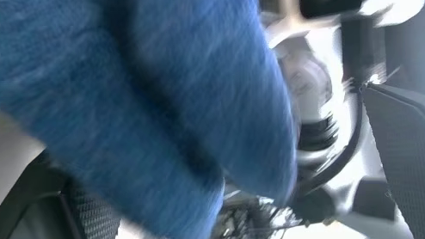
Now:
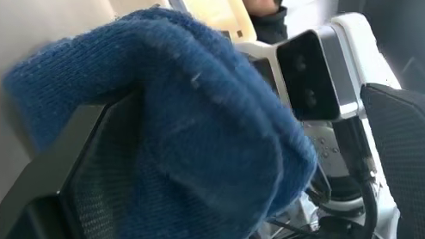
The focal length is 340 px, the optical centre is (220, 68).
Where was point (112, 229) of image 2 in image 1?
on the gripper
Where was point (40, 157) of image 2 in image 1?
on the gripper
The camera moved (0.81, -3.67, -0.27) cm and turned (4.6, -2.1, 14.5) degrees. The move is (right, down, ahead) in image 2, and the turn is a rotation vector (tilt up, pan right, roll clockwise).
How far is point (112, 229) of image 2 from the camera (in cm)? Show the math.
Same point in image 1: it moves with the camera, so can't triangulate
Estimated depth ≈ 7.6 cm
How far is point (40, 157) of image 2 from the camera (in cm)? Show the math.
Same point in image 1: it moves with the camera, so can't triangulate
Estimated depth ≈ 6.5 cm
